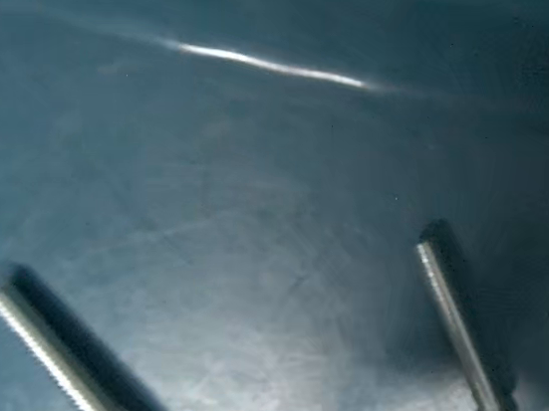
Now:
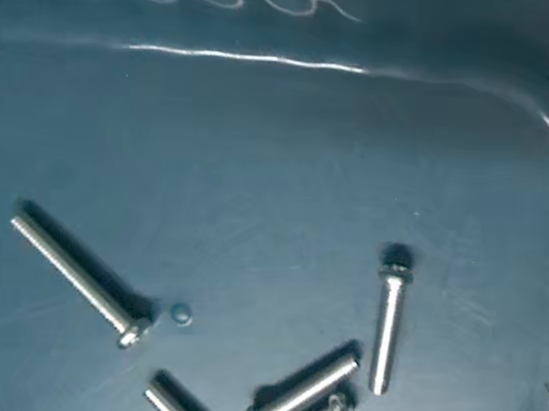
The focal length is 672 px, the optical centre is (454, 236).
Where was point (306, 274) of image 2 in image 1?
out of view
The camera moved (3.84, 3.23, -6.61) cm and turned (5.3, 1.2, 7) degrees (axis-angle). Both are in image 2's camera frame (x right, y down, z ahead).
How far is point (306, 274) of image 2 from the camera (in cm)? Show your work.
In image 1: out of view, so can't triangulate
Estimated depth ≈ 18.2 cm
